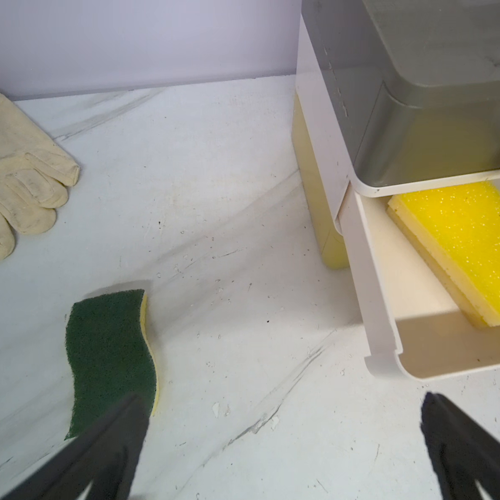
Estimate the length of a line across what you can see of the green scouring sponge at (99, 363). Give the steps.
Physical size ≈ 7.5 cm
Edges: (69, 364), (154, 363)
Apparent size = √((154 − 69)² + (364 − 363)²) = 85 px
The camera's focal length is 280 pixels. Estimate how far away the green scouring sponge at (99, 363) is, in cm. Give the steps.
Depth = focal length × physical size ÷ apparent size = 280 × 7.5 ÷ 85 = 24.7 cm
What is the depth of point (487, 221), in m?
0.213
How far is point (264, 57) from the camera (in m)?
0.449
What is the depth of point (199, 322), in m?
0.294
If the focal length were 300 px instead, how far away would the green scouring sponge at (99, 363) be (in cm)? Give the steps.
Depth = focal length × physical size ÷ apparent size = 300 × 7.5 ÷ 85 = 26.5 cm
